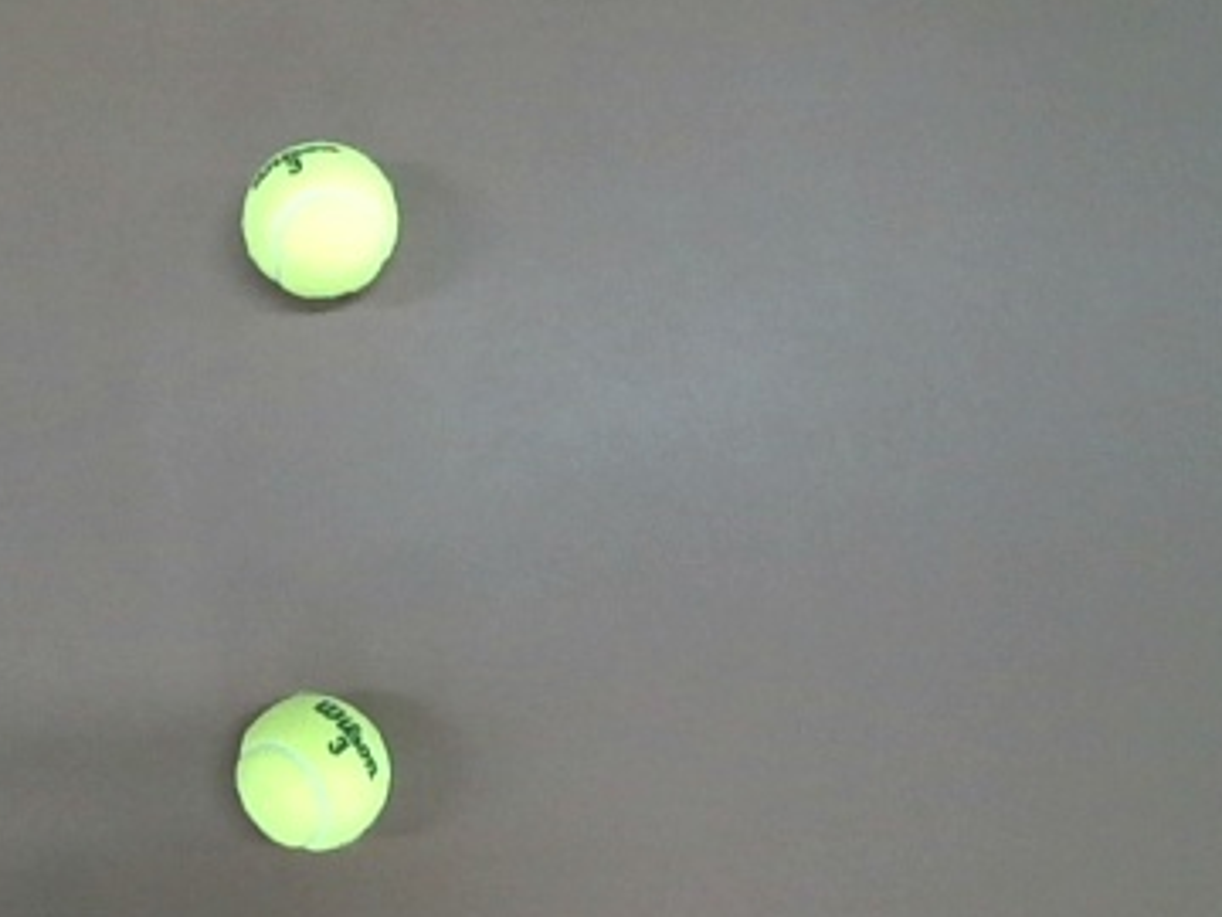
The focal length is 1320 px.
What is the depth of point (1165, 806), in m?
0.62
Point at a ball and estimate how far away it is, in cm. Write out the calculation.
Location: (310, 755)
Edge pixels: (313, 694), (313, 850)
Span in pixels = 850 - 694 = 156 px
Real span ≈ 6.7 cm
Depth = focal length · real span / span in pixels = 1320 · 6.7 / 156 = 56.7 cm
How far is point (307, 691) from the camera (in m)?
0.62
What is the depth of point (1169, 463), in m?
0.62
